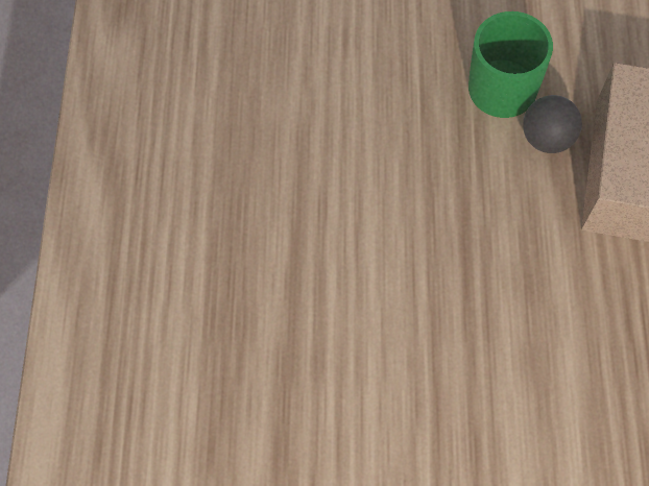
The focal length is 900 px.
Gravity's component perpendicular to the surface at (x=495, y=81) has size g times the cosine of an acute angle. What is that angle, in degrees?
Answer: 89
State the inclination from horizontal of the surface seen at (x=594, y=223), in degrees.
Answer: 90
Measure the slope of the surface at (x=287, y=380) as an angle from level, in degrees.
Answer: 0
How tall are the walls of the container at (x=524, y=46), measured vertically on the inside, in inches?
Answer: 2.1
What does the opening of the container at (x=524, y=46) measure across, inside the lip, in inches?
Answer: 1.8
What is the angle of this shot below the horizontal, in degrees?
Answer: 68
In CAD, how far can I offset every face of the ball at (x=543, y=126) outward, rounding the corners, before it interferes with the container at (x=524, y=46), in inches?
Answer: 0.2
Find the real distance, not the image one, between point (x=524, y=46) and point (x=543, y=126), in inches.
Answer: 2.8
